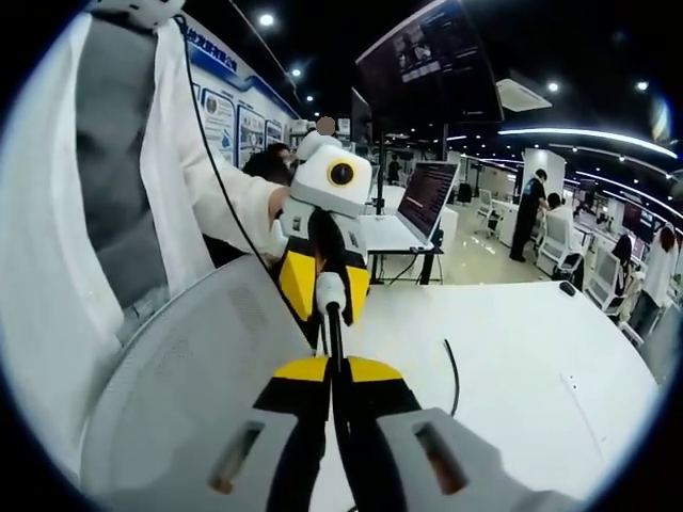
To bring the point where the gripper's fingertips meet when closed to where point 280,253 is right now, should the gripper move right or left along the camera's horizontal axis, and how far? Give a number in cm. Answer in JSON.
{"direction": "left", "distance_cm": 5.4}

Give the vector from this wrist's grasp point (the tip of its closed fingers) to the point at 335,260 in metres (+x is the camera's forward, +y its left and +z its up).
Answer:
(0.063, 0.009, 0.059)

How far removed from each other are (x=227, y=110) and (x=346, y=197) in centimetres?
255.9

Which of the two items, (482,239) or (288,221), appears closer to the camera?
(288,221)

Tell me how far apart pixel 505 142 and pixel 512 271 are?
388.8cm

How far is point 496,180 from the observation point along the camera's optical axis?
4382 mm

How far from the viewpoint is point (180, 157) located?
244 millimetres

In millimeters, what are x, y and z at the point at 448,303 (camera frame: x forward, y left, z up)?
(592, -312, -134)

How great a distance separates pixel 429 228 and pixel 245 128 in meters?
2.751

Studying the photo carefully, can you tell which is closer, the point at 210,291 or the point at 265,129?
the point at 210,291

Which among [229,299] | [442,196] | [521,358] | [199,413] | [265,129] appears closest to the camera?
[199,413]

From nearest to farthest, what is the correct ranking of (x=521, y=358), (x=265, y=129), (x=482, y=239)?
(x=521, y=358) < (x=265, y=129) < (x=482, y=239)

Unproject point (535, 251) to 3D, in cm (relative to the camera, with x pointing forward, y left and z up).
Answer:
(272.2, -324.2, 10.5)

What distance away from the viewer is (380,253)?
0.583 metres

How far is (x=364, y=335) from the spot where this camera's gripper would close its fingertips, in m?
0.376

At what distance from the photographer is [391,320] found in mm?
532

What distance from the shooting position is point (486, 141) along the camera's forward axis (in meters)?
4.165

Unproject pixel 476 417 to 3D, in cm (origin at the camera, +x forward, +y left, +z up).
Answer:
(26.0, -23.3, -27.7)

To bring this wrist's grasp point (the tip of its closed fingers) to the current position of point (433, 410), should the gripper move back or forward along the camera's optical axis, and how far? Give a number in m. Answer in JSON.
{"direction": "back", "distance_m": 0.071}

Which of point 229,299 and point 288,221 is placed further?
point 229,299

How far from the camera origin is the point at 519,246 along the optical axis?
8.744ft

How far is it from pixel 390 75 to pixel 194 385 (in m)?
0.916

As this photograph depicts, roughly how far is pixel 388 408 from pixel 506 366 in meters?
0.495

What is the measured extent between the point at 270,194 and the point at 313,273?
168 millimetres

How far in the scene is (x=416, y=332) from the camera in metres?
0.489

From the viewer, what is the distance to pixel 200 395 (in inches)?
6.87

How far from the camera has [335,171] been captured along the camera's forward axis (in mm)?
205
